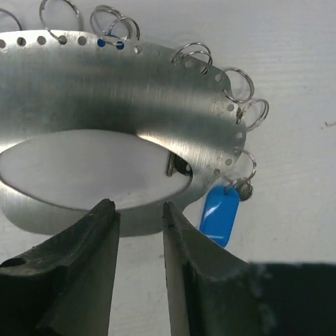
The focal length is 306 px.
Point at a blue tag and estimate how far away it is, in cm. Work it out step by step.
Pixel: (220, 213)
Edges: (203, 210), (235, 218)
Size in the image = sqrt((235 - 203)^2 + (218 - 210)^2) = 33 px
Real size ≈ 2.3 cm
Distance from the camera = focal length * real size / size in the image = 306 * 2.3 / 33 = 21.3 cm
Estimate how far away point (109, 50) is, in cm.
16.7
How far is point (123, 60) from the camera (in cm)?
16.9
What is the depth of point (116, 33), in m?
0.17
